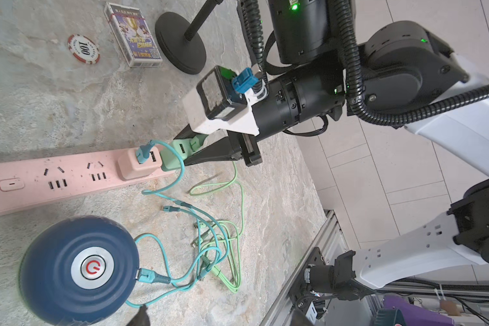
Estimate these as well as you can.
In the wrist image, what vertical offset does the poker chip have from the end effector's pointing axis in m? Round it.
0.12 up
Looking down from my wrist, is the poker chip off to my left? Write 1 for yes and 0 for no.
1
Report the distance the poker chip lies ahead of the fingertips along the gripper's heading. I need it in m. Round it.
0.30
